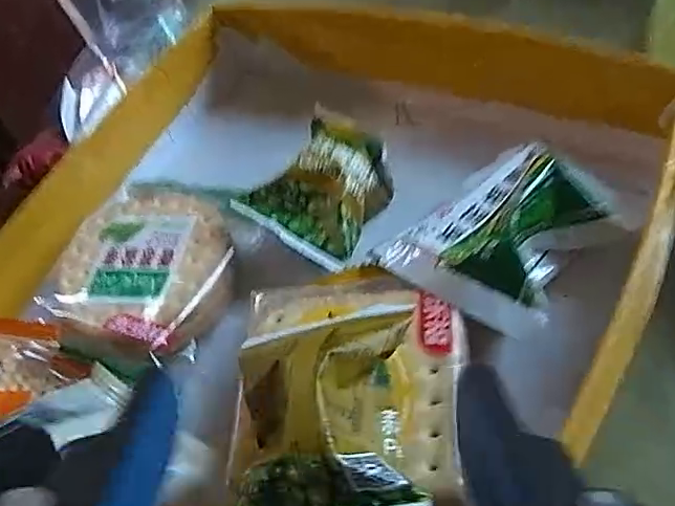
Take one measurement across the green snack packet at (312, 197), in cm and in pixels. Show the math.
Real size ≈ 5.1 cm
Edge pixels: (281, 240), (361, 130)
Size in pixels = √((361 - 281)² + (240 - 130)²) = 136 px
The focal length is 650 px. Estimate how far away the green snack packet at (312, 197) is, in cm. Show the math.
Distance = focal length × real size / size in pixels = 650 × 5.1 / 136 = 24.4 cm
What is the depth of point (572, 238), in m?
0.190
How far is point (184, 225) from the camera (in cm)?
25.0
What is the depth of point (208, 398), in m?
0.210
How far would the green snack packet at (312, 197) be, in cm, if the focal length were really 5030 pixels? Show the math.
Distance = focal length × real size / size in pixels = 5030 × 5.1 / 136 = 188.6 cm
